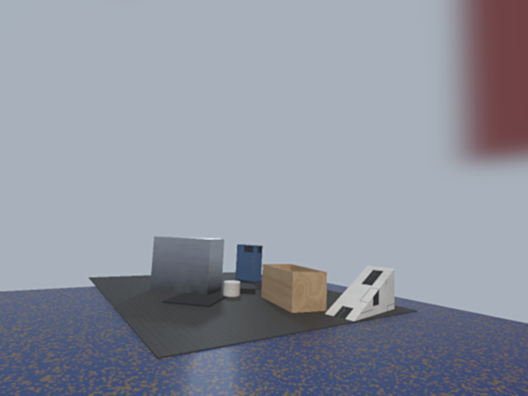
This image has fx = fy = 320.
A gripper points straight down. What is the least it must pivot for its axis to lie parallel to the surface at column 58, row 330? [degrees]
90
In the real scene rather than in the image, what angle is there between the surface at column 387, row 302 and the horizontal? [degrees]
90
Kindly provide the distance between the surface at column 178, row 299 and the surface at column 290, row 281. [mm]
193
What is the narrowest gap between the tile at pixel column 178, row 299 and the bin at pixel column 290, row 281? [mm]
69
